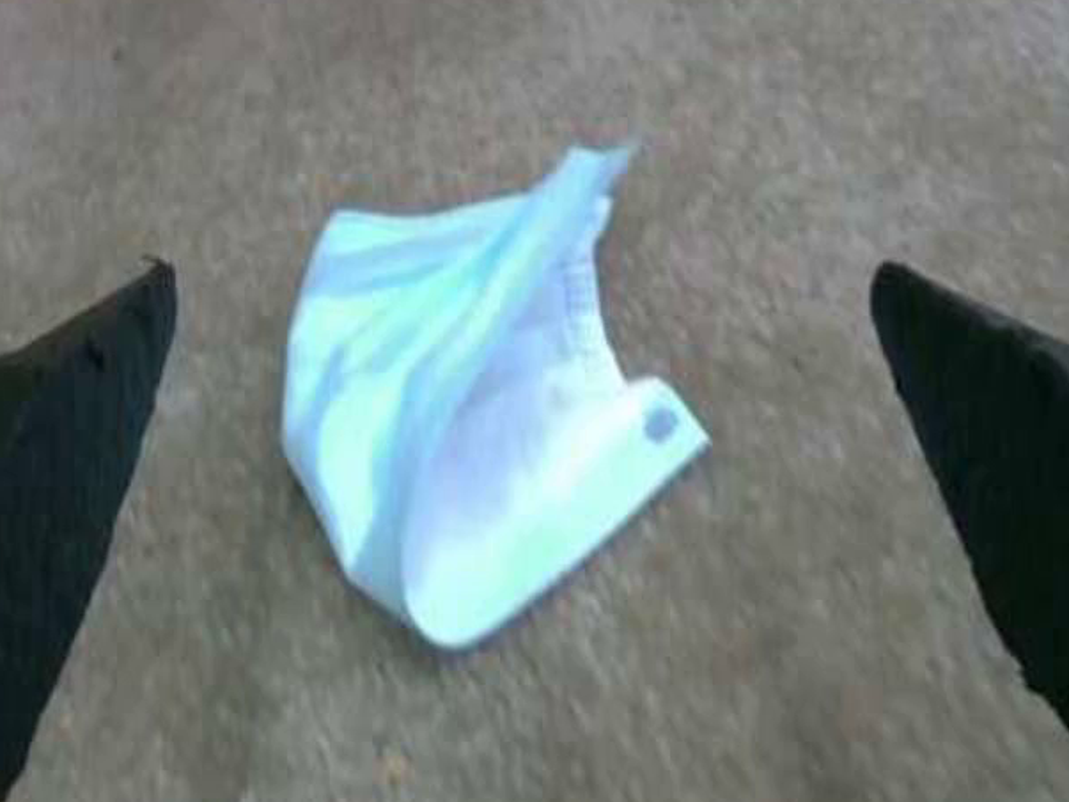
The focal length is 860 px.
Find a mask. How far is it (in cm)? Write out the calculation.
Location: (477, 391)
Opposite edges: (285, 457), (622, 370)
Span in the image = sqrt((622 - 285)^2 + (457 - 370)^2) = 348 px
Physical span ≈ 8.5 cm
Distance = focal length * physical span / span in the image = 860 * 8.5 / 348 = 21.0 cm
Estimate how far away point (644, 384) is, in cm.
21.0
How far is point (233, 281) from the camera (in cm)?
27.8
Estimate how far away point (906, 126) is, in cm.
27.2
